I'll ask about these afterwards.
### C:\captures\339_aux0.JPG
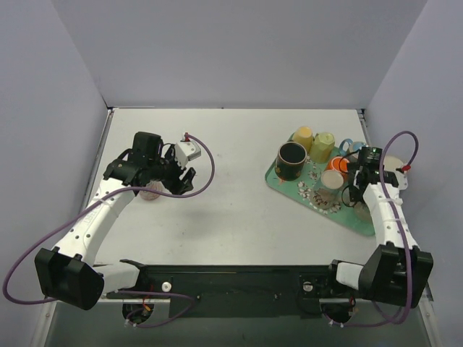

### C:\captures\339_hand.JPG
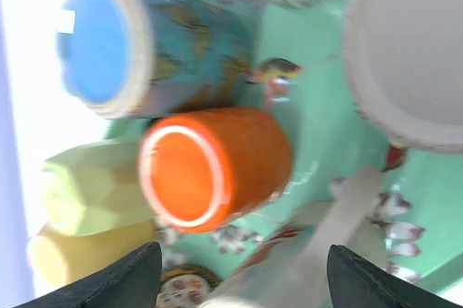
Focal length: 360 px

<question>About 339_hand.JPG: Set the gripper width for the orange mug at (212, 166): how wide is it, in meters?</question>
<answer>0.076 m</answer>
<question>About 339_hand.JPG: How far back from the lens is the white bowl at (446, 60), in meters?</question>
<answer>0.108 m</answer>
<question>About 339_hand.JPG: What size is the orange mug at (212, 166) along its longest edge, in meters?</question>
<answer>0.115 m</answer>
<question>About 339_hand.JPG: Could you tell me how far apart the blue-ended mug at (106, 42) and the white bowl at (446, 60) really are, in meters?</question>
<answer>0.179 m</answer>
